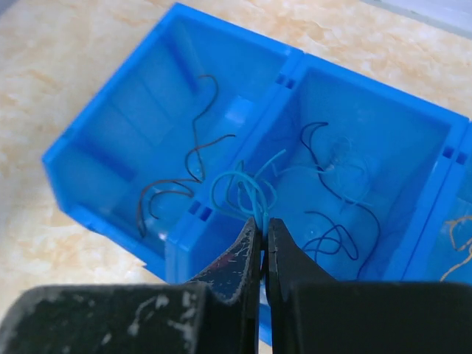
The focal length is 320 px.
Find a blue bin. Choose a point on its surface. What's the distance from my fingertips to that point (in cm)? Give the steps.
Where the fingertips would meet: at (268, 223), depth ≈ 14.9 cm
Blue bin: at (201, 62), depth ≈ 38.4 cm
Ahead = object depth - fingertip depth = 38.4 - 14.9 = 23.5 cm
Right of the fingertips ≈ -8.7 cm
Down from the fingertips ≈ -16.2 cm
Distance = sqrt(ahead^2 + right^2 + down^2) = sqrt(23.5^2 + (-8.7)^2 + (-16.2)^2) = 29.8 cm
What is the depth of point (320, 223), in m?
0.345
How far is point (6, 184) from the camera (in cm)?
39.6
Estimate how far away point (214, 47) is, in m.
0.340
